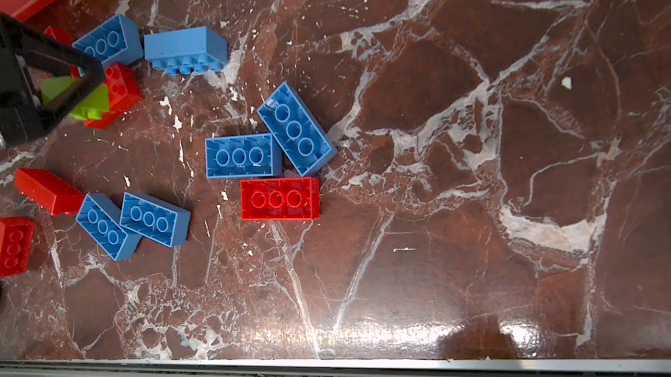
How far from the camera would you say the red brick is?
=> 29.3cm
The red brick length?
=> 6.8cm
